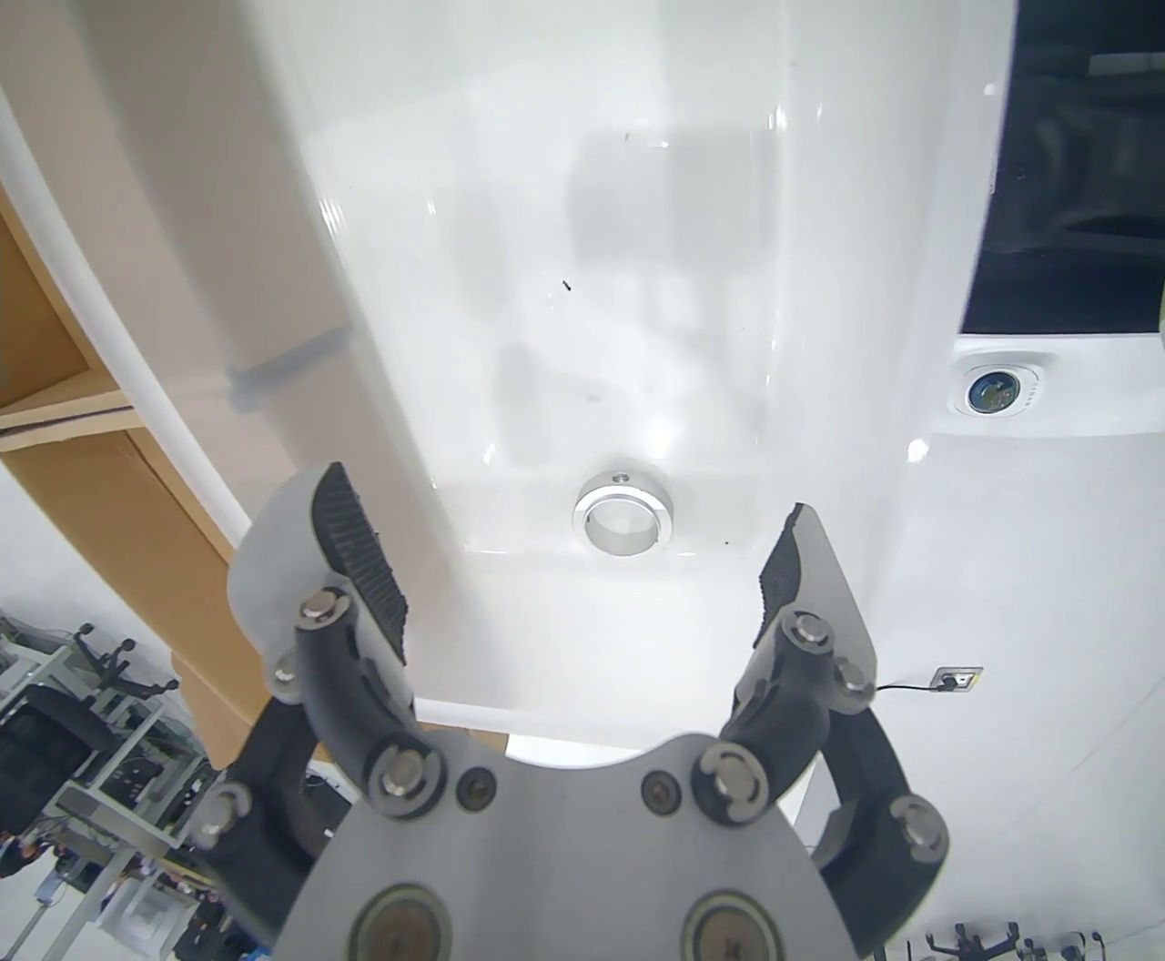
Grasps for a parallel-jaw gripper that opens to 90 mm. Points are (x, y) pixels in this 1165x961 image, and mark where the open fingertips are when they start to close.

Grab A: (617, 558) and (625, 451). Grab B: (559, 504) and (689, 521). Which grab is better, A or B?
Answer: B

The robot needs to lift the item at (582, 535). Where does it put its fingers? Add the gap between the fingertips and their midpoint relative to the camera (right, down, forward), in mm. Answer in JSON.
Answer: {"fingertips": [[556, 500], [692, 520]], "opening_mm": 69, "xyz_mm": [28, 12, 220]}

